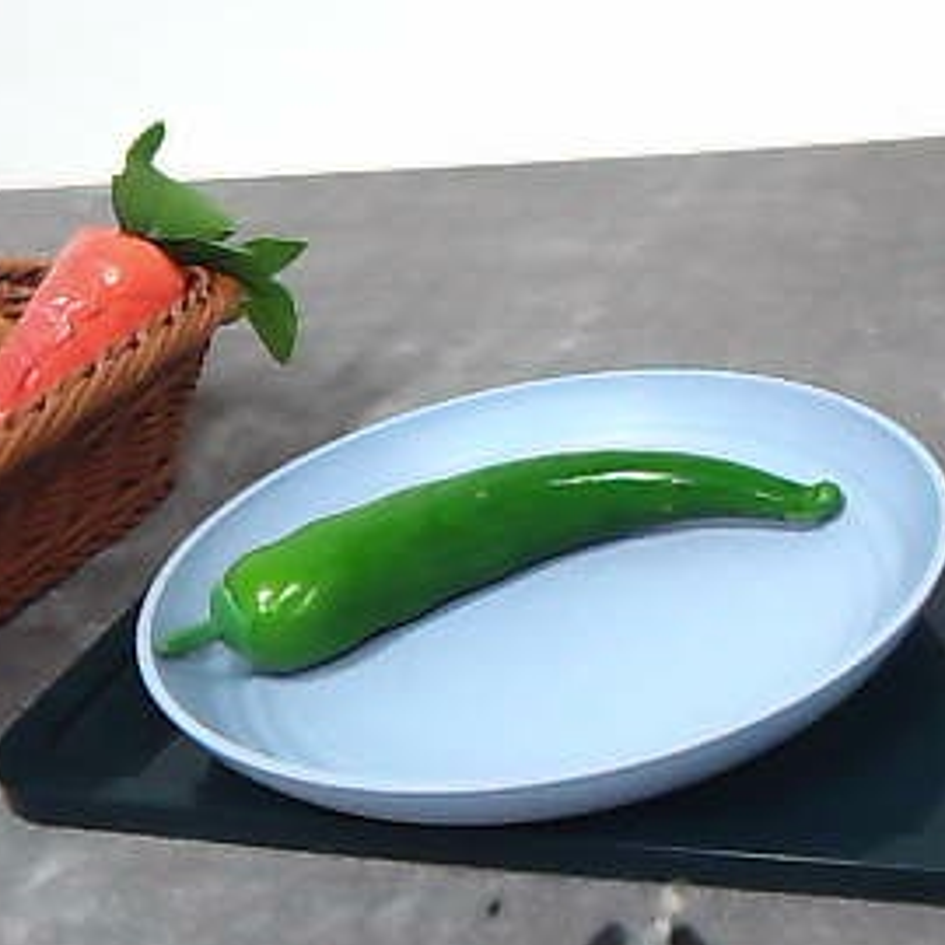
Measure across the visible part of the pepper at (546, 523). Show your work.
Actual size ~ 14.8 cm
Edges: (195, 623), (751, 466)
Apparent size = sqrt((751 - 195)**2 + (623 - 466)**2) = 578 px
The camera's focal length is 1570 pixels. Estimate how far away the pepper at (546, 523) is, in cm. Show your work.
Depth = focal length * actual size / apparent size = 1570 * 14.8 / 578 = 40.2 cm
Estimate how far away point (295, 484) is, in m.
0.428
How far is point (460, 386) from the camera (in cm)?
55.3
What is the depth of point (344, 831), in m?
0.348
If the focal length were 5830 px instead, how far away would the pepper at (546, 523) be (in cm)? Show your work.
Depth = focal length * actual size / apparent size = 5830 * 14.8 / 578 = 149.3 cm
